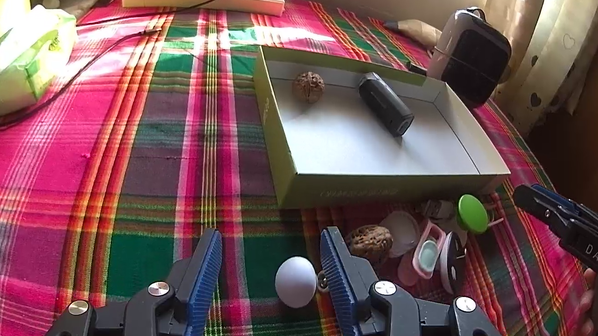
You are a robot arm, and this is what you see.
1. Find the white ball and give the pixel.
(295, 282)
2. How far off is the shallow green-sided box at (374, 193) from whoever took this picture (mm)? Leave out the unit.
171
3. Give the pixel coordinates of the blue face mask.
not found
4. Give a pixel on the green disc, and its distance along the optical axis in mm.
(472, 214), 163 mm
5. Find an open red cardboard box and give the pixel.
no open red cardboard box visible
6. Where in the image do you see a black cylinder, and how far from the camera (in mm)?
(385, 109), 239 mm
